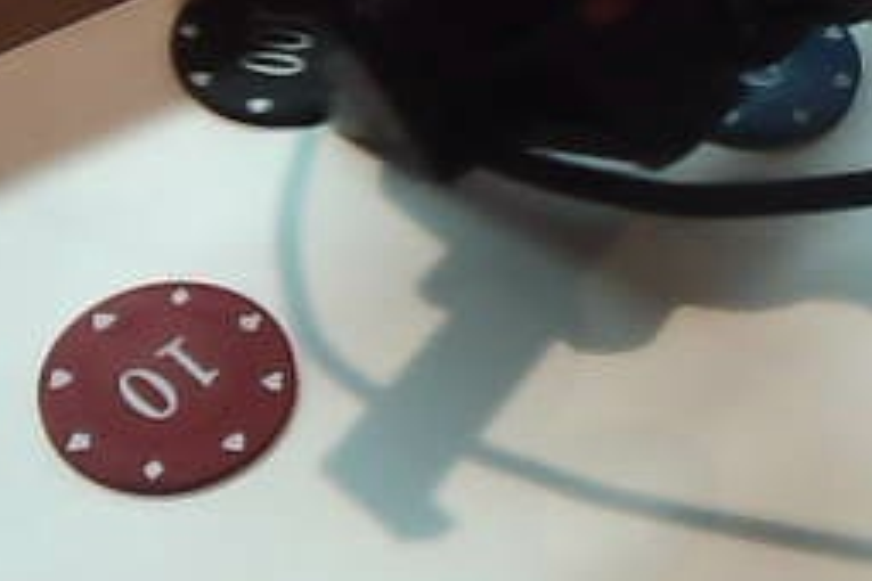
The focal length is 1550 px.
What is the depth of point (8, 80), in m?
0.273
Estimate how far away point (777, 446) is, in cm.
23.8
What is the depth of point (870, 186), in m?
0.264
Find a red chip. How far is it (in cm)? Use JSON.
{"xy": [162, 384], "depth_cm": 23.8}
